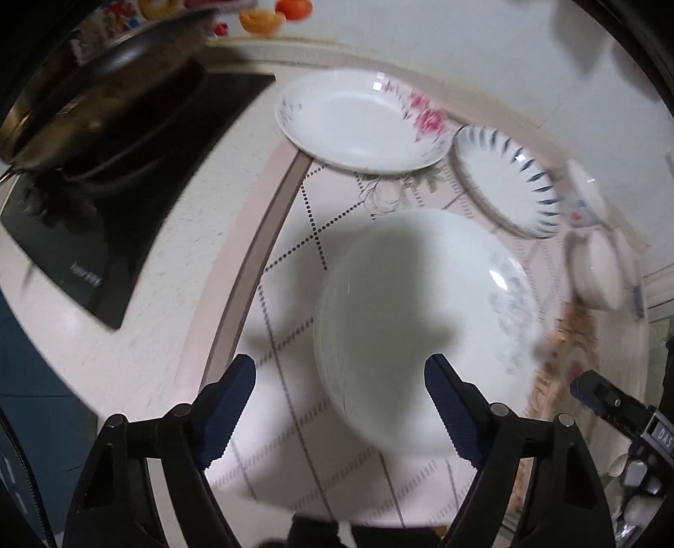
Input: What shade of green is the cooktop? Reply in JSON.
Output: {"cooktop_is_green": false, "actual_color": "black"}
Input: What's the camera's distance to the point at <237, 116>? [centimeters] Number only.
Output: 26.2
Input: What depth would a depth sensor at the camera report for the pink-flowered plate at <358, 120>? [centimeters] Number only.
Output: 27.9
Input: How far is the grey flower at <515, 316> from me, looking through this camera? [centimeters] Number only.
Output: 22.6
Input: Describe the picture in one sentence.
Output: A two-fingered gripper hovers over a large white plate on a patterned mat, with other dishes behind it and a pan on a stove to the left.
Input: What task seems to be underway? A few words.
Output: Handling plates on a kitchen counter
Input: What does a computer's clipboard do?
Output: It temporarily holds copied or cut data so it can be pasted elsewhere.
